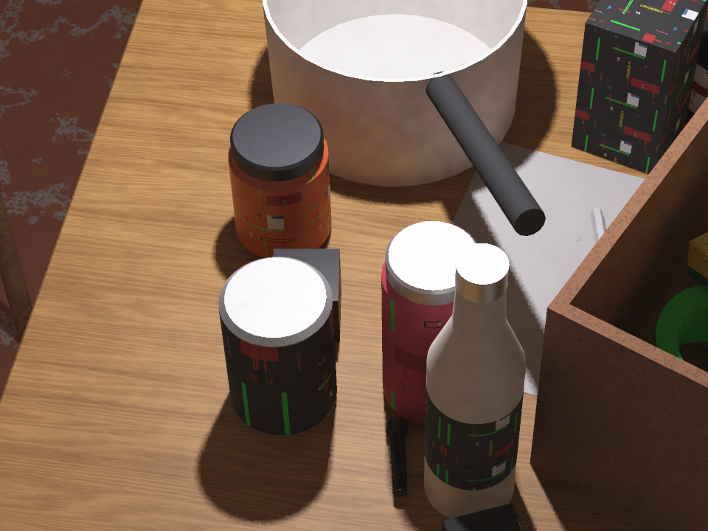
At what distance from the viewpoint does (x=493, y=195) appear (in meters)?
1.120

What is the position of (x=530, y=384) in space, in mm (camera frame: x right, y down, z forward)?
(123, 83, 1178)

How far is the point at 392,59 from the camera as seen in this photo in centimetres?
138.2

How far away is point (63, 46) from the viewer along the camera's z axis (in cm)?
258.0

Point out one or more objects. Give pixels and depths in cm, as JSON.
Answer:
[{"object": "bolt", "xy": [397, 454], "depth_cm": 113.0}, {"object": "box", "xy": [636, 78], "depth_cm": 123.5}]

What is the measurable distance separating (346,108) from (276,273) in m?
0.187

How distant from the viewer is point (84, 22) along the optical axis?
8.577 ft

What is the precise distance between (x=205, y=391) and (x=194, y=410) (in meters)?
0.017

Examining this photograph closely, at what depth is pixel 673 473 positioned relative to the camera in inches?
41.16

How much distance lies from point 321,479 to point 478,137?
0.834 ft

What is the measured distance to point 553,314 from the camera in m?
1.007

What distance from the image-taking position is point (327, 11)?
139.1 centimetres

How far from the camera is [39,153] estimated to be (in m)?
2.440

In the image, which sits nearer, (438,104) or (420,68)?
(438,104)

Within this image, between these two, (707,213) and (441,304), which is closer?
(441,304)

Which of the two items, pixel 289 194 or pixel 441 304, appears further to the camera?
pixel 289 194

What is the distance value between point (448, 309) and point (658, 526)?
202mm

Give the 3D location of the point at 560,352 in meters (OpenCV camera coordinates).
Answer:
(0.126, 0.053, 1.029)
